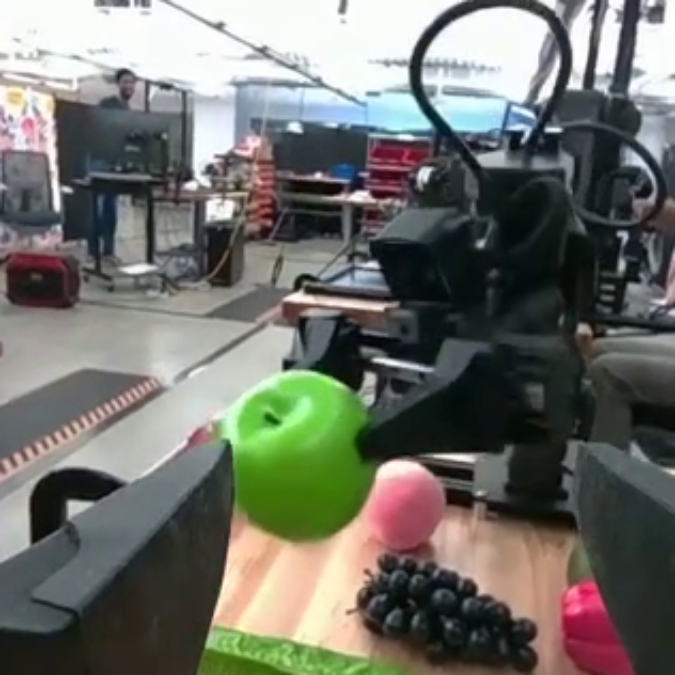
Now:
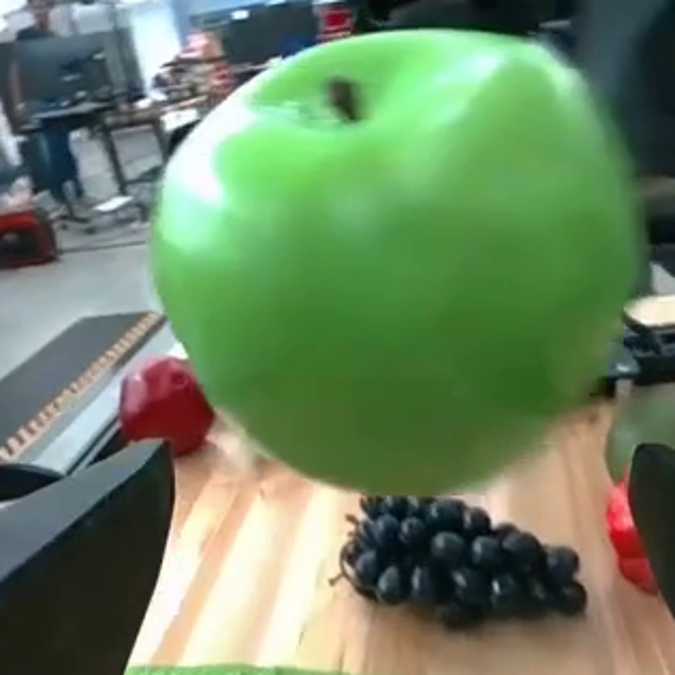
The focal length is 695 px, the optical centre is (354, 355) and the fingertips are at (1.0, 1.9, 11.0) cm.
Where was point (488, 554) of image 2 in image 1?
[473, 610]
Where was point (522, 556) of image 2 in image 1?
[496, 618]
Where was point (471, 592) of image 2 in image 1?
[455, 636]
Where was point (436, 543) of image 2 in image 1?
[436, 596]
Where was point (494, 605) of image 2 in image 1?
[470, 649]
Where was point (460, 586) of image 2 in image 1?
[448, 630]
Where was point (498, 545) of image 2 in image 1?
[481, 606]
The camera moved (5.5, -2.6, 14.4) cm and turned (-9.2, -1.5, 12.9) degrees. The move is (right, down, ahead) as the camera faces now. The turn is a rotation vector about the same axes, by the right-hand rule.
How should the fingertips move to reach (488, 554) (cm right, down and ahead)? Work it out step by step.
Match in image 1: (473, 610)
Lens distortion: small
Without the rotation = (473, 610) rotated by (9.2, 1.5, -12.9) degrees = (526, 458)
Shift in y = 458 − 554 = -96 px
Pixels from centre = 458 − 355 = 103 px
Depth = (focal length × move down − pixels from centre × move ahead) ÷ shift = (695 × (-2.6) − 103 × 14.4) ÷ (-96) = (-1807 − 1483.2) ÷ (-96) = -3290.2 ÷ (-96) = 34.3 cm
Right of the camera = (x − centre x) × depth ÷ focal length = (488 − 354) × 34.3 ÷ 695 = 6.6 cm
Down from the camera = (y − centre y) × depth ÷ focal length = (554 − 355) × 34.3 ÷ 695 = 9.8 cm
Offset = (right, down, depth) − fingertips = (6.6, 9.8, 34.3) − (1.0, 1.9, 11.0) = (5.6, 7.9, 23.3) cm
Would the fingertips close on that exact spot? no
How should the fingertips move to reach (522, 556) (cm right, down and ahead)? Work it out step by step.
Match in image 1: (496, 618)
Lens distortion: small
Without the rotation = (496, 618) rotated by (9.2, 1.5, -12.9) degrees = (550, 461)
Shift in y = 461 − 556 = -95 px
Pixels from centre = 461 − 355 = 106 px
Depth = (focal length × move down − pixels from centre × move ahead) ÷ shift = (695 × (-2.6) − 106 × 14.4) ÷ (-95) = (-1807 − 1526.4) ÷ (-95) = -3333.4 ÷ (-95) = 35.1 cm
Right of the camera = (x − centre x) × depth ÷ focal length = (522 − 354) × 35.1 ÷ 695 = 8.5 cm
Down from the camera = (y − centre y) × depth ÷ focal length = (556 − 355) × 35.1 ÷ 695 = 10.2 cm
Offset = (right, down, depth) − fingertips = (8.5, 10.2, 35.1) − (1.0, 1.9, 11.0) = (7.5, 8.3, 24.1) cm
Would the fingertips close on that exact spot? no
